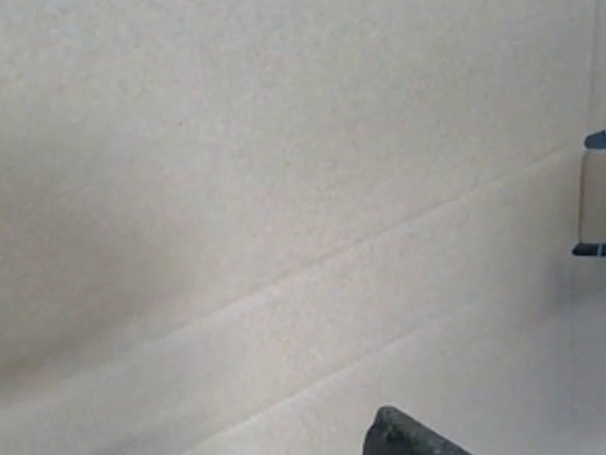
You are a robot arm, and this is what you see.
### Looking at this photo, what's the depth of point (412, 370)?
22.7 cm.

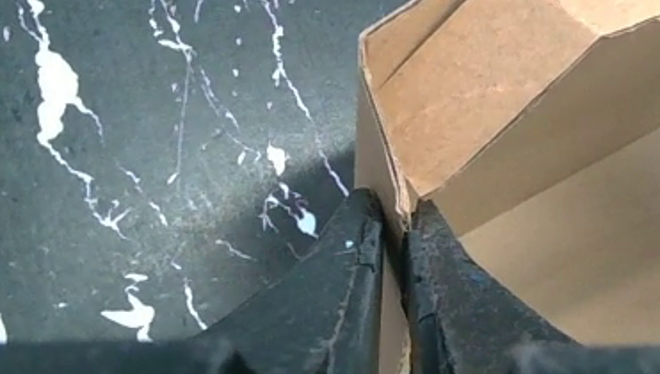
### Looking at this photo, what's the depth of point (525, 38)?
13.6 cm.

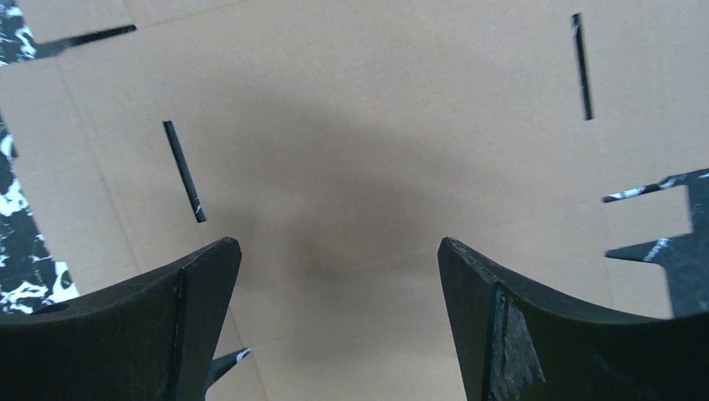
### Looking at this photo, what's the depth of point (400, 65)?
17.0 cm.

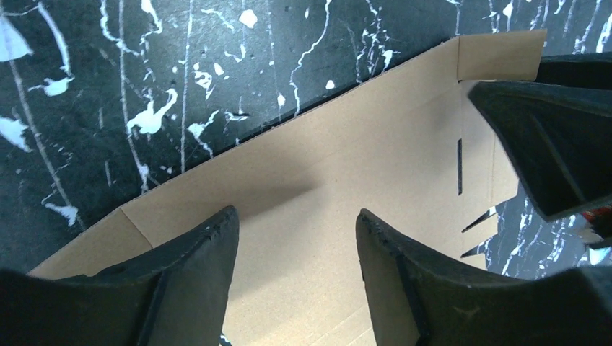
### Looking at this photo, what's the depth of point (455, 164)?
22.3 cm.

